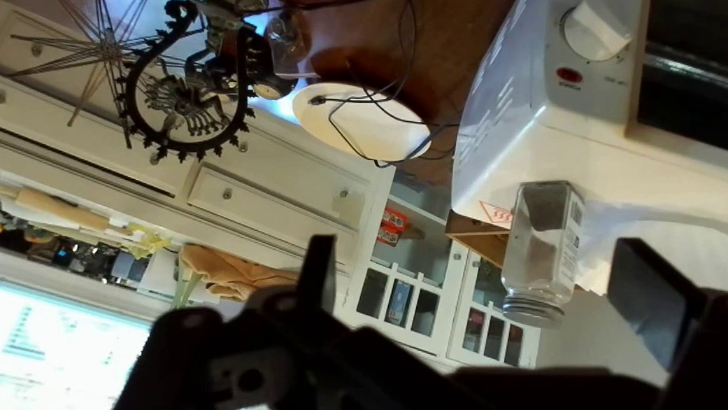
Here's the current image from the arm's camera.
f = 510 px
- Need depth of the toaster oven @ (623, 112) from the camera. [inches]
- The camera is 12.3 inches from the toaster oven @ (623, 112).
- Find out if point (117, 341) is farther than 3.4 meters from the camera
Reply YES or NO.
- NO
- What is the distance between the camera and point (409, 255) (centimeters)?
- Its depth is about 222.9 centimeters.
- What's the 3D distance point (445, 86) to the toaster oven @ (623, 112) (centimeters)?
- Somewhere around 37.2 centimeters.
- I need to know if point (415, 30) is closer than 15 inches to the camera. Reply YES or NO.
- NO
